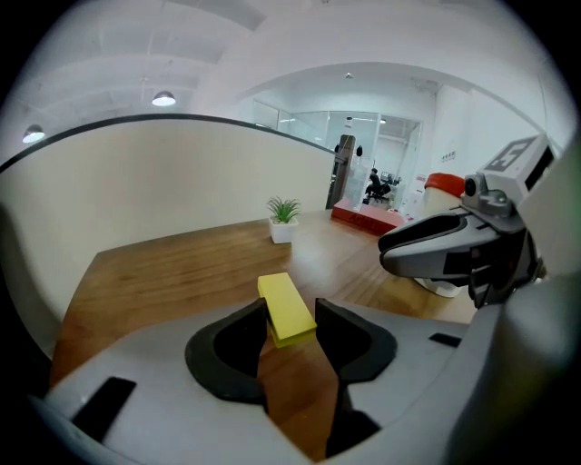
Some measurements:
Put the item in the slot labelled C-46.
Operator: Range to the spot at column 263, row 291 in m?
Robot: 0.107 m
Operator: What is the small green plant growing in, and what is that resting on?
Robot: The plant is in a white pot on the wooden table.
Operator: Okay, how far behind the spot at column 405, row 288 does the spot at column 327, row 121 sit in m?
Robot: 2.641 m
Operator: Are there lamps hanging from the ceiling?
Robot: Yes, on the left side.
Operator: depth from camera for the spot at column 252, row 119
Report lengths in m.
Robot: 2.636 m
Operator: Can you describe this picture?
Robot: A gripper holds a yellow block above a wooden table with a small potted plant on it, in a bright white office space with glass walls in the background.
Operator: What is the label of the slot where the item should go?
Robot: The item should go in slot C-46.
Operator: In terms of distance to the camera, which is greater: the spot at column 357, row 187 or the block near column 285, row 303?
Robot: the spot at column 357, row 187
